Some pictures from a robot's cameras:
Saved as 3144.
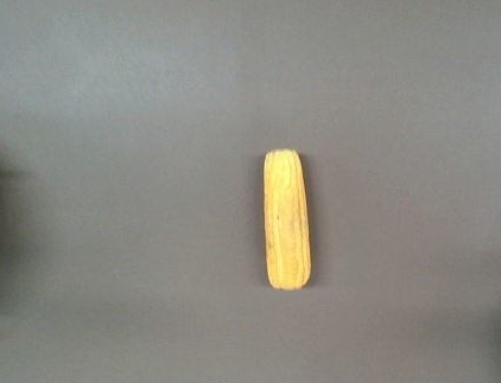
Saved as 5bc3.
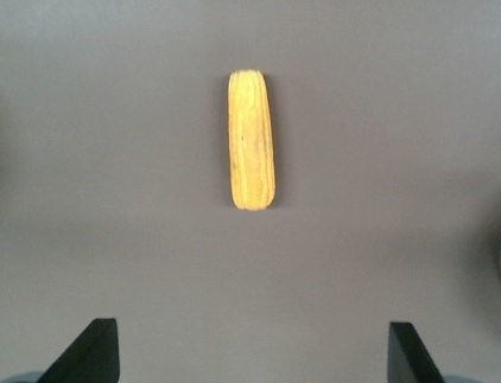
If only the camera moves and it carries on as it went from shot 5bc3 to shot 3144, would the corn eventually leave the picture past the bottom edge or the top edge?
the bottom edge
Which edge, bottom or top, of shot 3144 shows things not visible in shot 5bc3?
top
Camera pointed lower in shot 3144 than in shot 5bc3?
no
